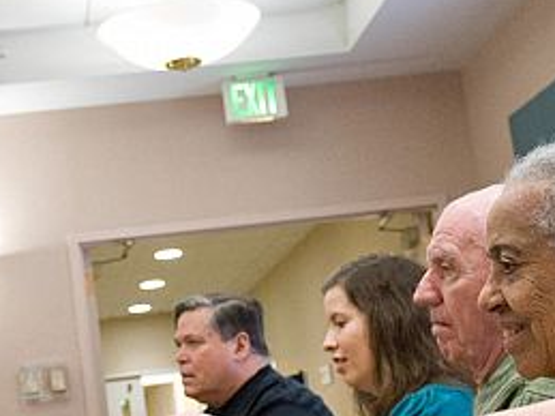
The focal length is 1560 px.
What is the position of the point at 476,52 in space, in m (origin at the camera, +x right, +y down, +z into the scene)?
(0.92, -0.72, 7.17)

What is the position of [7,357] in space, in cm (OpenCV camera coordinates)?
(-124, 68, 714)

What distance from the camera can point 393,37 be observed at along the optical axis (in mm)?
6765

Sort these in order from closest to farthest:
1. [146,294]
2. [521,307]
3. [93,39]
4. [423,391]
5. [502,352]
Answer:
[521,307], [502,352], [423,391], [93,39], [146,294]

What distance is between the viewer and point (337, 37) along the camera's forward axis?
6987mm

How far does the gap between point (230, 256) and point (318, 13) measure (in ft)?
18.0

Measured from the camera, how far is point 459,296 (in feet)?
9.68

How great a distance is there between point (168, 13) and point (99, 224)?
5.69 feet

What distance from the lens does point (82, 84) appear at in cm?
695

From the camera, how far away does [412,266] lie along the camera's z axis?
4.40 m

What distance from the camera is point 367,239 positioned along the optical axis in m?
10.2

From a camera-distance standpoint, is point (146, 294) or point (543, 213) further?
point (146, 294)

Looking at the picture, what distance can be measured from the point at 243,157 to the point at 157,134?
0.42 meters

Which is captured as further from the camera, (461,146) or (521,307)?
(461,146)

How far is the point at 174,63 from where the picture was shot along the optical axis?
602cm

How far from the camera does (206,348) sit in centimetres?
495

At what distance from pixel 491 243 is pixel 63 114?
515cm

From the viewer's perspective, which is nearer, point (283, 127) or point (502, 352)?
point (502, 352)

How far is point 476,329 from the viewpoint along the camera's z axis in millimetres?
2931

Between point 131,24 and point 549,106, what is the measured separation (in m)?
1.68

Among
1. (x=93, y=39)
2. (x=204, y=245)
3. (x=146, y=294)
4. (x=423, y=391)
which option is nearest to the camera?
(x=423, y=391)

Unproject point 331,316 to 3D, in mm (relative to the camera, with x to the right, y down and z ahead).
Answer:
(149, 302, 4366)

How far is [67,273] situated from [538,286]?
5105 millimetres
